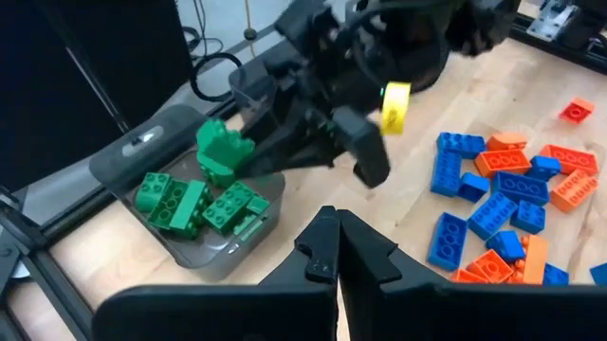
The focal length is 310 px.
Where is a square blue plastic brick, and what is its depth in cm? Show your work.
Position in the image: (446, 252)
Opposite edges: (433, 237), (463, 246)
Size in the image = sqrt((463 - 433)^2 + (246 - 237)^2) = 31 px
True size: about 3.6 cm
Depth = focal length * true size / size in the image = 310 * 3.6 / 31 = 36.0 cm
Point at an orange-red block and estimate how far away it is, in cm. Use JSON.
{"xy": [576, 159], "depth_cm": 43.7}
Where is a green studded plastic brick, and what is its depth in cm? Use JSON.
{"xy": [156, 180], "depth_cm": 39.7}
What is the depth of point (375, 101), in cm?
25.7
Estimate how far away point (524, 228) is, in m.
0.389
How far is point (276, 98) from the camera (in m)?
0.276
